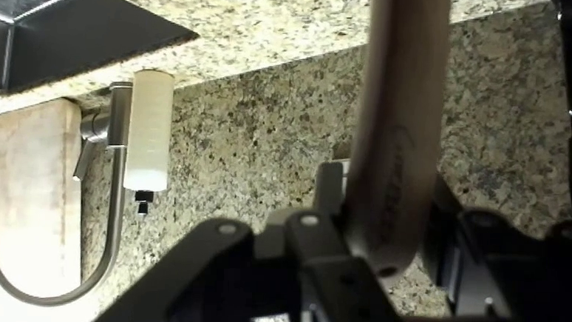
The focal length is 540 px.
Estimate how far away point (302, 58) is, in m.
0.752
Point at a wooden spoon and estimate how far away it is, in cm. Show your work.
Location: (416, 11)
Edge pixels: (366, 72), (445, 80)
Size in pixels = √((445 − 366)² + (80 − 72)²) = 79 px
Actual size ≈ 2.0 cm
Distance from the camera = focal length × actual size ÷ size in pixels = 540 × 2.0 ÷ 79 = 13.7 cm
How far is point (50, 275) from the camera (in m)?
0.940
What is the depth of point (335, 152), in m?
0.693
